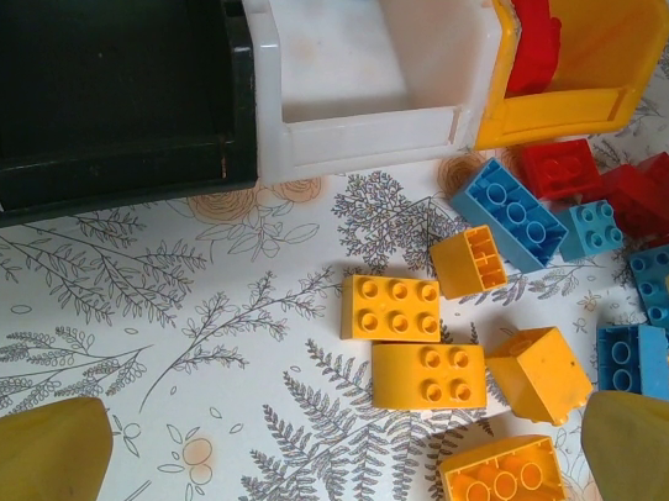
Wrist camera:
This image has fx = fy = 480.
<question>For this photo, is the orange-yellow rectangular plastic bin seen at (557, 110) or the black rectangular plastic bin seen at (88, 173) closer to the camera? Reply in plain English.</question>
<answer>That would be the black rectangular plastic bin.</answer>
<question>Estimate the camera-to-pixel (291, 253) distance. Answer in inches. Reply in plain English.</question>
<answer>Approximately 10.0 inches.</answer>
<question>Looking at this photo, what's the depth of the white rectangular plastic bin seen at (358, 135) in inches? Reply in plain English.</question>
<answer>9.2 inches.</answer>
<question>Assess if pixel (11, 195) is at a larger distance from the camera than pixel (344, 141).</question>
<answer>no</answer>
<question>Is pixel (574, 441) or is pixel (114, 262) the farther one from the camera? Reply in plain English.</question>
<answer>Pixel (574, 441) sits farther back.</answer>
